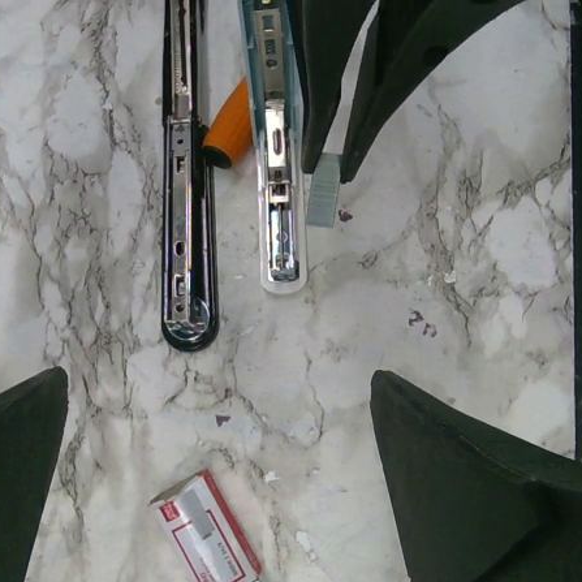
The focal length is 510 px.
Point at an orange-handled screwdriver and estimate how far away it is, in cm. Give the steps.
Pixel: (227, 143)
Edges: (218, 116), (252, 135)
Size in the image = √((252 − 218)² + (135 − 116)²) = 39 px
Real size ≈ 2.5 cm
Distance from the camera = focal length × real size / size in the image = 510 × 2.5 / 39 = 32.7 cm
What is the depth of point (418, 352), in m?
0.314
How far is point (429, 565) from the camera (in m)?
0.105
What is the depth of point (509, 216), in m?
0.319
